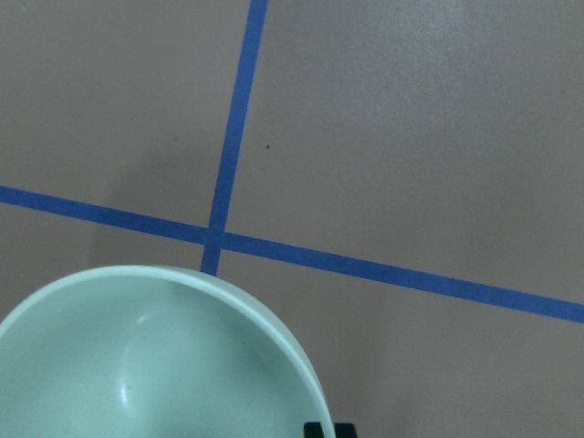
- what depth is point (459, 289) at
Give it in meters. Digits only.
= 0.229
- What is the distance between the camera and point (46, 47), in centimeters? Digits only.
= 25.2
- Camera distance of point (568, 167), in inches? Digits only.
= 8.8
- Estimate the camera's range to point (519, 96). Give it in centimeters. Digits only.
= 22.5
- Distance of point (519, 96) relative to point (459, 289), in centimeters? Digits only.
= 10.9
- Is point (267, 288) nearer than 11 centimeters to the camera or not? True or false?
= False
